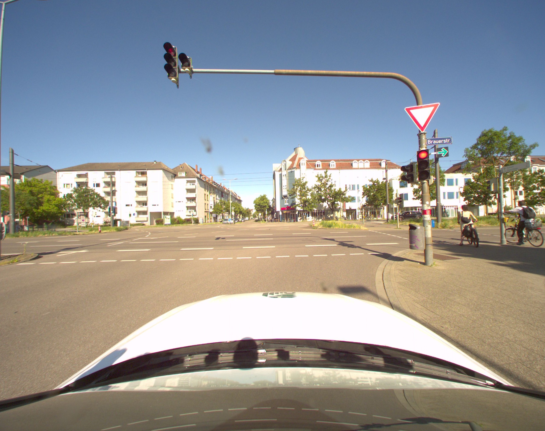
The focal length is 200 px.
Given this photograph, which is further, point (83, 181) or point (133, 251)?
point (83, 181)

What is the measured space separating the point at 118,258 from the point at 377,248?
10.4 meters

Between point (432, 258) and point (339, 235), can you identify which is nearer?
point (432, 258)

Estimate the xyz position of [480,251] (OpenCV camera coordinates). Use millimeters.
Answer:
(7222, 1290, 7199)

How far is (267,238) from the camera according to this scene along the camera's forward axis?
13.5 metres

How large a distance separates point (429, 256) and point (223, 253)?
7.36 m

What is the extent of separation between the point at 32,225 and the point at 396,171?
99826 mm

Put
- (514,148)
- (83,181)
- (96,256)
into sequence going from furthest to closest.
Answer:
(83,181)
(514,148)
(96,256)

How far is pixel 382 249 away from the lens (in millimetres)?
8240

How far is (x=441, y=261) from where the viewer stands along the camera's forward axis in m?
6.00

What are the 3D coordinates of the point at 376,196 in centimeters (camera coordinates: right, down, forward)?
(2034, -352, 4160)

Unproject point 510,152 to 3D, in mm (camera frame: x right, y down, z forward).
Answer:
(20470, -5374, 17843)

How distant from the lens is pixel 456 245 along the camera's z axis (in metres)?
8.70

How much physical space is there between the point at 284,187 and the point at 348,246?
151 feet

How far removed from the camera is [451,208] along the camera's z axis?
168 ft

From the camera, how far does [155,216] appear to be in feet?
188

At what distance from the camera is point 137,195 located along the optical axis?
2167 inches

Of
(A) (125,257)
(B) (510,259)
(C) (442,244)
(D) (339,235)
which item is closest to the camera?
(B) (510,259)

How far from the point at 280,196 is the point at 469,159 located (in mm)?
41413

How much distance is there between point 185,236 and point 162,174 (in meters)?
46.3

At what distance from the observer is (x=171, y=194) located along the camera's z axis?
5976 centimetres

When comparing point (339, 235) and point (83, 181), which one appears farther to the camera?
point (83, 181)

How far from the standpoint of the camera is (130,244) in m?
12.1
